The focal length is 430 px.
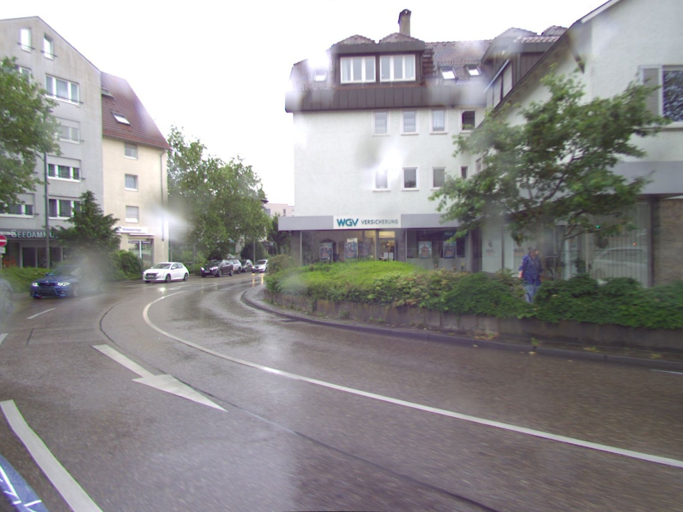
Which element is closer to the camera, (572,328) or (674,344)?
(674,344)

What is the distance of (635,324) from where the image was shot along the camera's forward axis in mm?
6483

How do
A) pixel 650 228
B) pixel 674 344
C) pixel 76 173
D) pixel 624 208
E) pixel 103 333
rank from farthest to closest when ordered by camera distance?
pixel 76 173 > pixel 650 228 > pixel 103 333 > pixel 624 208 > pixel 674 344

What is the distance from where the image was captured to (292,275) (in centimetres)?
1679

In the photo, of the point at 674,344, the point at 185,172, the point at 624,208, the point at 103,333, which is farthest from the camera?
the point at 185,172

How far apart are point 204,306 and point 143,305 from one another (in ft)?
8.32

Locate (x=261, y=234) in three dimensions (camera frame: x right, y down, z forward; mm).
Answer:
(-10284, -2716, 54318)

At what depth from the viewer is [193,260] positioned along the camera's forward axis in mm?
41568

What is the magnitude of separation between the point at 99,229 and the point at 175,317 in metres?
18.1

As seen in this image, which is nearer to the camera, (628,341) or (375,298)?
(628,341)

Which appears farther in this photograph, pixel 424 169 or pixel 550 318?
pixel 424 169

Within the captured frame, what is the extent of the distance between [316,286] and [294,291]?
157cm

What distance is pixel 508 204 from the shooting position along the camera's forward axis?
341 inches

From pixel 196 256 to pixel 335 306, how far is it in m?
33.3

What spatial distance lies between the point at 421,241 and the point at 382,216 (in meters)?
5.42

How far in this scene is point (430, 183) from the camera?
21.5m

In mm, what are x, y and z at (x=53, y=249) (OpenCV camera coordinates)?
(-21219, -437, 31069)

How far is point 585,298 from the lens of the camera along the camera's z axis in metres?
7.15

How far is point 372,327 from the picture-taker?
396 inches

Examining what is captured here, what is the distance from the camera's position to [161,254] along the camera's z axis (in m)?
38.4

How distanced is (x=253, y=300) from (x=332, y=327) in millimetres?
7910

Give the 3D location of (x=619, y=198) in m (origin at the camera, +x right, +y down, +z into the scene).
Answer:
(4.49, -0.90, 6.95)

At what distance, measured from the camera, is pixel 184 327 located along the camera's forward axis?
10.9 metres
